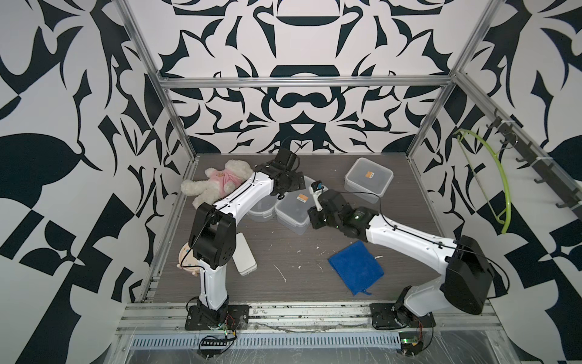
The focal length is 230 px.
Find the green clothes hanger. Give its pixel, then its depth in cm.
(500, 220), 70.9 cm
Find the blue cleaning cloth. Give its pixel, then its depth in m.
(357, 267), 0.851 m
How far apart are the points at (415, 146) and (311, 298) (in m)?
0.92
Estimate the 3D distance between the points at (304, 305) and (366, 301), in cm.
21.4
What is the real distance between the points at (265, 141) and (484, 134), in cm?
90.3
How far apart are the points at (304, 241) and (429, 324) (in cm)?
48.3
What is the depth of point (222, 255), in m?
0.50
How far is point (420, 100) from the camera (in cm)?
103.3
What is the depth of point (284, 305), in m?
0.78
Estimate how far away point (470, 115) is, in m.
0.87
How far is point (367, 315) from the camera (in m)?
0.76
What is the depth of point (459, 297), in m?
0.44
